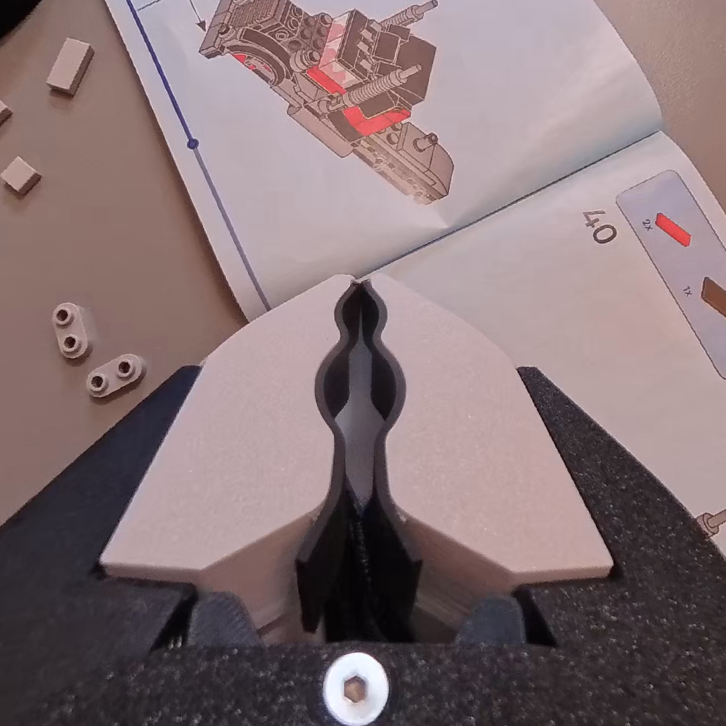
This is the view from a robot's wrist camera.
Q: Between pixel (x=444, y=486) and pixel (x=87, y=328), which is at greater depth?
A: Pixel (x=87, y=328)
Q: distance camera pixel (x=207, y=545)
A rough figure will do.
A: Approximately 7cm
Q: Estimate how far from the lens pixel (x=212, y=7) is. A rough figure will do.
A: Approximately 16cm
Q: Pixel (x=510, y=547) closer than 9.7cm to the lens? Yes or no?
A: Yes
